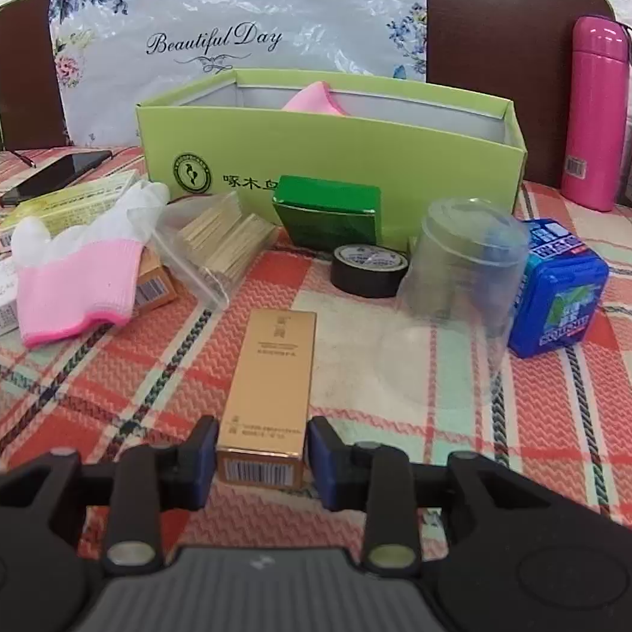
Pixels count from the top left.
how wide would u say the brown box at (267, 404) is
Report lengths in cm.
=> 2.5 cm.
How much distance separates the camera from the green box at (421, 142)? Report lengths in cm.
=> 23.3 cm.
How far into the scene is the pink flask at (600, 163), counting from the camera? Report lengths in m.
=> 0.319 m.
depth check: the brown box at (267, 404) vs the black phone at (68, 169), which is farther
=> The black phone.
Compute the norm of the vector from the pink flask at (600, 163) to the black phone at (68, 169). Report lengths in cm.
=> 56.1 cm.
